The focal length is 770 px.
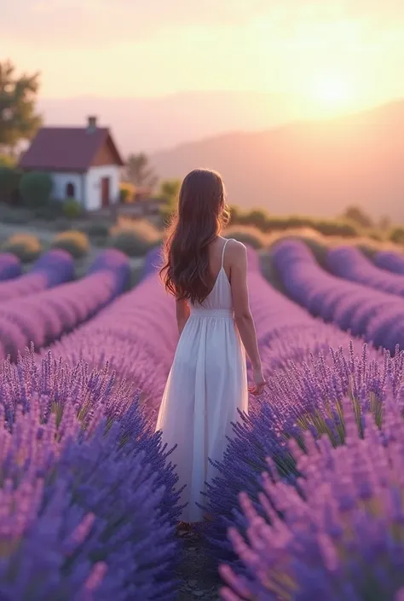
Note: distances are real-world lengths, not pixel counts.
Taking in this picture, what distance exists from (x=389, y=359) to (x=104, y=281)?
1141cm

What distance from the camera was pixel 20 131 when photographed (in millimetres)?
44312

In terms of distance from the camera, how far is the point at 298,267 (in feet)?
52.7

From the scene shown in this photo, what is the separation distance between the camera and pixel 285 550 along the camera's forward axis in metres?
1.75

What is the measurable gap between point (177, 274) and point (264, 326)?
12.9 feet

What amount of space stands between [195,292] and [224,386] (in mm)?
506

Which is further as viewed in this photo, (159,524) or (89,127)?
(89,127)

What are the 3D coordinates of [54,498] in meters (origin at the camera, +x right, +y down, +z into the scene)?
(-0.37, 0.50, 1.92)

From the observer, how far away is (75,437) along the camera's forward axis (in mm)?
2469

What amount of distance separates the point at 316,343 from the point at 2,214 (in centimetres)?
3001

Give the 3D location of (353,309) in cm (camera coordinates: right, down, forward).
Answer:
(192, 11, 973)

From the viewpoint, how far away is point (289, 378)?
149 inches

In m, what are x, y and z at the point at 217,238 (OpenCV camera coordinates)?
(0.08, -0.31, 3.80)

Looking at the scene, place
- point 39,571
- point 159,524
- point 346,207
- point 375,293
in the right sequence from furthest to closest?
1. point 346,207
2. point 375,293
3. point 159,524
4. point 39,571

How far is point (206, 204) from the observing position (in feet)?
12.2

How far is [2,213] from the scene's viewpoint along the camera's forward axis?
111 feet

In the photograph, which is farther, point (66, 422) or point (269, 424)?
point (269, 424)

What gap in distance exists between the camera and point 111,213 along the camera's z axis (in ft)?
112

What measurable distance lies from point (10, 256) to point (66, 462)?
652 inches

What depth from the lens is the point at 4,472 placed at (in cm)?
233

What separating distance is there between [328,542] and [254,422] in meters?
1.68

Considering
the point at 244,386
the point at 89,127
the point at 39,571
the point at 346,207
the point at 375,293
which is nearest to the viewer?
the point at 39,571

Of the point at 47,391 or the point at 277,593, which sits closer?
the point at 277,593
